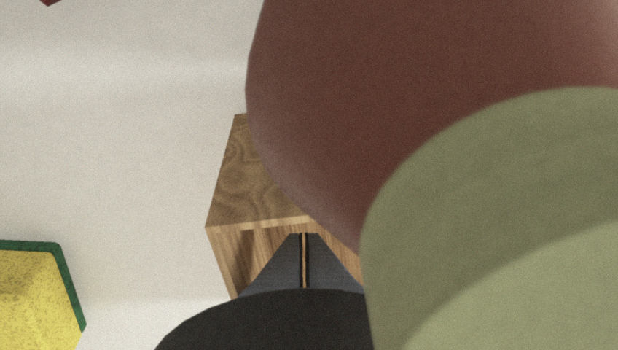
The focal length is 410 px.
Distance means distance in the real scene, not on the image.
Straight-line distance, the point at column 89, row 64 to the point at column 151, row 214? 7.3 cm
Which one is closer to the lens, the bottle @ column 476, row 191 or the point at column 158, row 47, in this image? the bottle @ column 476, row 191
Which has the larger depth value, the point at column 192, row 44 or the point at column 81, row 298? the point at column 81, row 298
Is the point at column 30, row 238 less than 8 cm away from where the picture was taken? no
What's the camera's distance to the point at column 151, row 214? 19.6 cm
So how far away from us is the point at column 169, row 310 in this picture? 23.6 cm
Depth reading at the point at column 89, row 64? 15.5 cm
